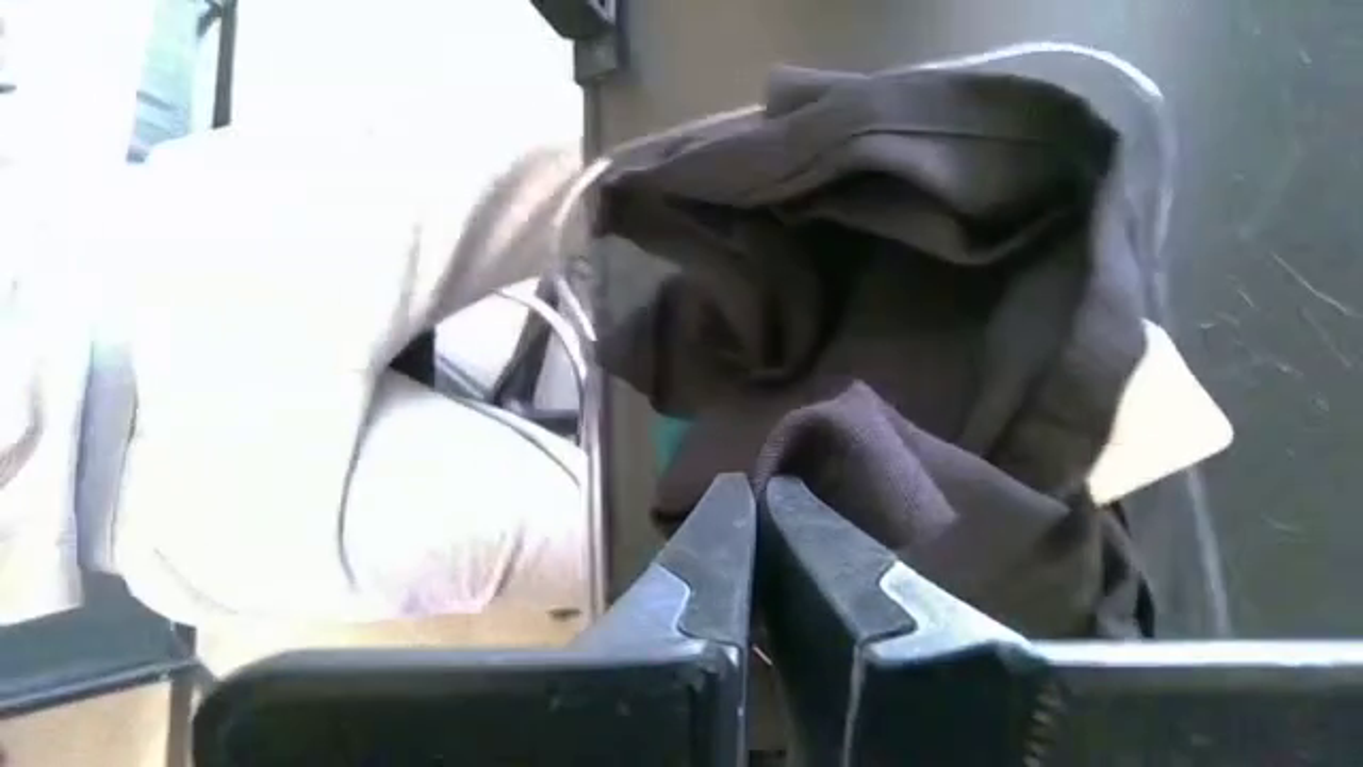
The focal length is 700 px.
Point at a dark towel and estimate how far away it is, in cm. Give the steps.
Position in the image: (887, 331)
Opposite edges: (603, 341), (1138, 358)
Apparent size = √((1138 − 603)² + (358 − 341)²) = 535 px
True size ≈ 15.3 cm
Distance from the camera = focal length × true size / apparent size = 700 × 15.3 / 535 = 20.0 cm
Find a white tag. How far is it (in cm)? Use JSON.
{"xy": [1172, 427], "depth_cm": 16.9}
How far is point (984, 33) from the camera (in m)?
0.287
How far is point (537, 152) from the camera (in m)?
0.592
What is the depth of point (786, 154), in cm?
18.1
